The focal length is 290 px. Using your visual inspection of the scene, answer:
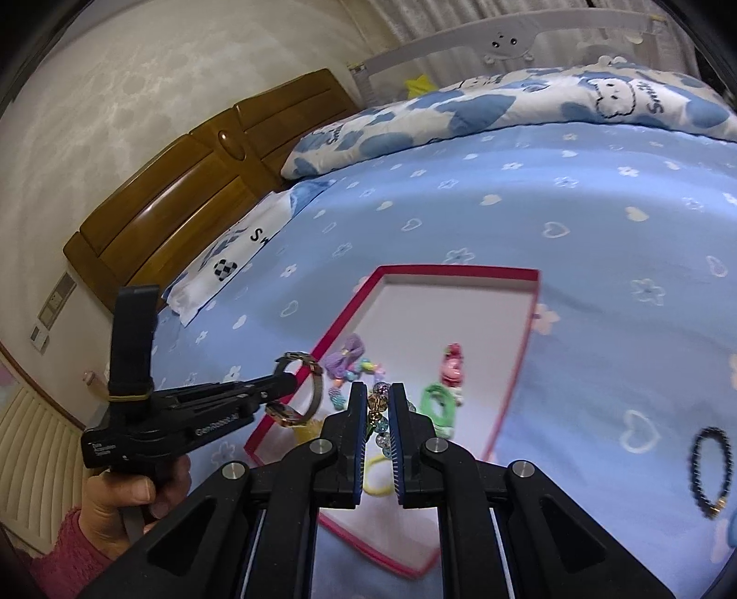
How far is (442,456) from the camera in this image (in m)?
0.07

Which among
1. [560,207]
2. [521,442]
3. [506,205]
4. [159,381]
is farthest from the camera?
[159,381]

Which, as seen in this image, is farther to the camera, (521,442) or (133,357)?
(521,442)

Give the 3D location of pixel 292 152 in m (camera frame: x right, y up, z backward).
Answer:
(-0.365, 0.713, -1.219)

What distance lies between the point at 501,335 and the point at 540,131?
2.228ft

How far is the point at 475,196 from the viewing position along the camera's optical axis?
1.501ft

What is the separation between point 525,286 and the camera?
266 millimetres

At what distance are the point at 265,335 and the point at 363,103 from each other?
1.73 meters

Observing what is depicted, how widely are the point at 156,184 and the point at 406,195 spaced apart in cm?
104.6

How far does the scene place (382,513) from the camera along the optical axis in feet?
0.56

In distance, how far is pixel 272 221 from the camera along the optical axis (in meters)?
0.88

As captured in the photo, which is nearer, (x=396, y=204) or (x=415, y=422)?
(x=415, y=422)

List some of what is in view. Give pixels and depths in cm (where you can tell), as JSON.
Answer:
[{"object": "dark bead bracelet", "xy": [713, 472]}, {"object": "yellow hair tie", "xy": [382, 474]}, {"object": "wooden headboard", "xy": [183, 198], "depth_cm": 97.3}]

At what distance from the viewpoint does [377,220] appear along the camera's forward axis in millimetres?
568

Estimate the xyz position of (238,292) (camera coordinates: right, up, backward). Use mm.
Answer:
(-329, 21, -669)

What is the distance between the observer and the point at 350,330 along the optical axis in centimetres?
34.8

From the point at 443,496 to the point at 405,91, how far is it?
185.4cm

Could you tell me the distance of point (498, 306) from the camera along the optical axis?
27.4 cm
